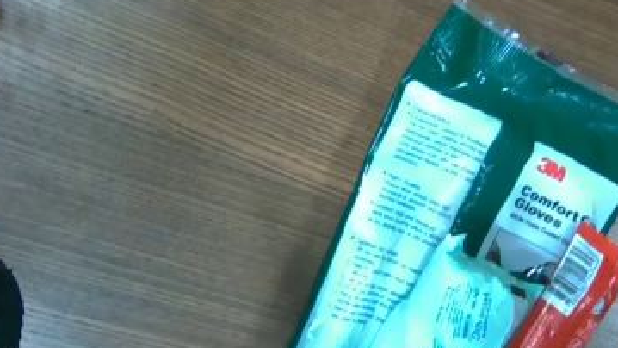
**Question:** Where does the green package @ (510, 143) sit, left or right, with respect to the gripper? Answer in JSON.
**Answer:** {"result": "right"}

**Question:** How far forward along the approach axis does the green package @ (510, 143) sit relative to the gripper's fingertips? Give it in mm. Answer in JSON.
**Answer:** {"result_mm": 163}

